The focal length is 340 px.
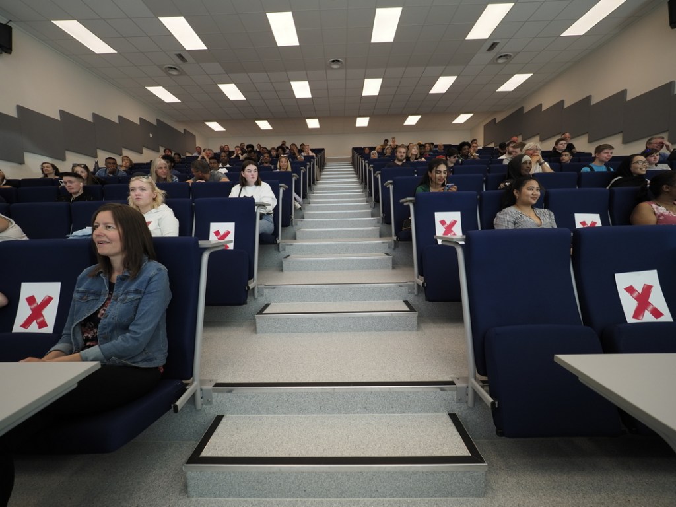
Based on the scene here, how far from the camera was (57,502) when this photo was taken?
1077mm

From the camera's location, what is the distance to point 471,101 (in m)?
9.88

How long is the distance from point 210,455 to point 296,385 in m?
0.39

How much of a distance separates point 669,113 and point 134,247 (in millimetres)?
7070

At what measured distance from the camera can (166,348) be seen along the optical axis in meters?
1.19

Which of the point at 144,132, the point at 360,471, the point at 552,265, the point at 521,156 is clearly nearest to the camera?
the point at 360,471

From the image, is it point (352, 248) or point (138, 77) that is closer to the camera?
point (352, 248)

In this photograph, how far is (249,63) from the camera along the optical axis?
279 inches

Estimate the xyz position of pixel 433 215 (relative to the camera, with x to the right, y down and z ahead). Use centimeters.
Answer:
(62, -25, 220)

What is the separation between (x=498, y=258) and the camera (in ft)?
4.20

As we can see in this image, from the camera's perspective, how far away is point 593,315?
4.11 ft

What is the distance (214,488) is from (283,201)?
264 cm

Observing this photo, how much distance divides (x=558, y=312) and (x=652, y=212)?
133cm

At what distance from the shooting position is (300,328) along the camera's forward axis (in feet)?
6.31

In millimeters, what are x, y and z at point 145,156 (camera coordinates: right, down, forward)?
(-5285, -2656, 9289)

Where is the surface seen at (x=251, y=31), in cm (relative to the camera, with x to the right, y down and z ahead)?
(-147, -380, 579)

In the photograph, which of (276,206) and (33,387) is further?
(276,206)

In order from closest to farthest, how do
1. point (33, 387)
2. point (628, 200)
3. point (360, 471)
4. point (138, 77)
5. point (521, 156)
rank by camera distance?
point (33, 387) → point (360, 471) → point (628, 200) → point (521, 156) → point (138, 77)

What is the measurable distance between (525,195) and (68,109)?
8221 mm

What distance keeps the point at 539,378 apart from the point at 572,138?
8.46m

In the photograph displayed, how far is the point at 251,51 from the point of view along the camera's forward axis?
21.5 ft

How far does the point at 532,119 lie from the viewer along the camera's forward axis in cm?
922
